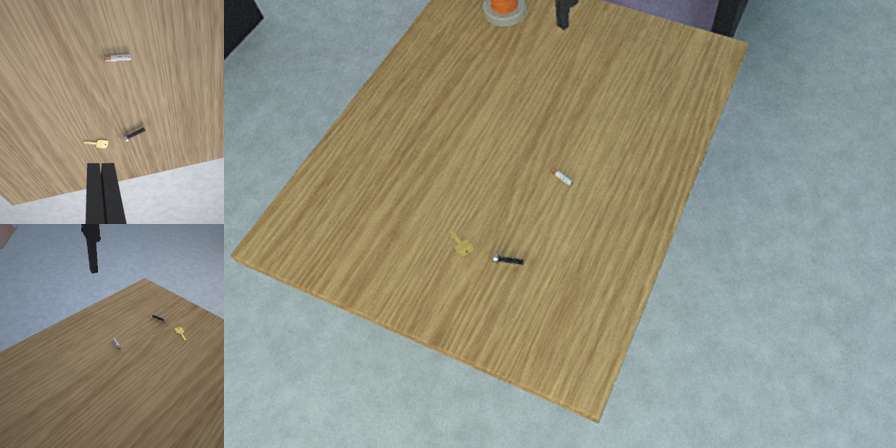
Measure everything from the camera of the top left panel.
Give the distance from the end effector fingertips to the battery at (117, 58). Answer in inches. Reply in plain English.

Straight-line range from the fingertips to the battery at (117, 58): 11.1 in.

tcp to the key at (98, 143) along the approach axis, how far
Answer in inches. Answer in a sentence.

Moving straight along its axis, the tool tip reaches the level of the key at (98, 143) after 10.8 in.

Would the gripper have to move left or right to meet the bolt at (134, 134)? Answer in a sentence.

Compared with the jaws, the bolt at (134, 134) is off to the right.

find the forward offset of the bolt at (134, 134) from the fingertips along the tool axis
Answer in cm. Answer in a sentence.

The along-axis distance from the fingertips to the bolt at (134, 134) works out to 26.6 cm.

